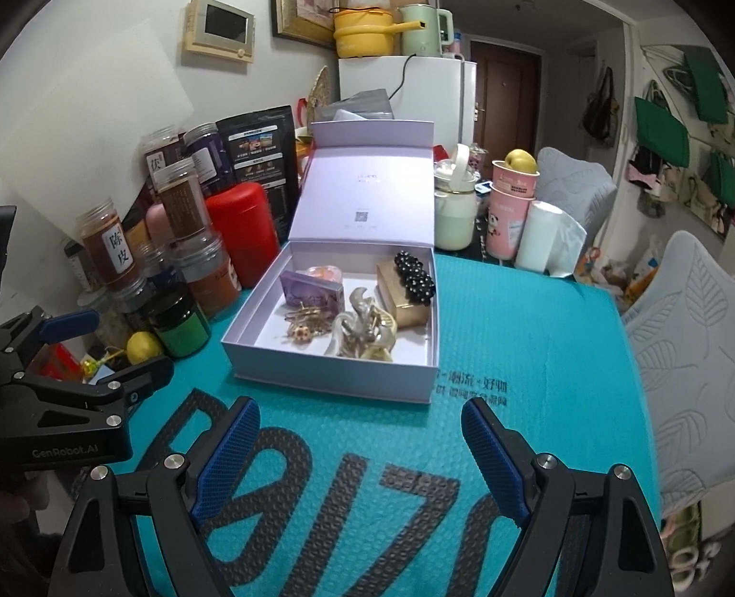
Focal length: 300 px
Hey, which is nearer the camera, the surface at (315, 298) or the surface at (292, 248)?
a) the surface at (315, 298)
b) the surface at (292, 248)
a
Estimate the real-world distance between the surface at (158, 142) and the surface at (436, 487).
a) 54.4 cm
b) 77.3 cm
a
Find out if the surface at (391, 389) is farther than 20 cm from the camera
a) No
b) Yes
b
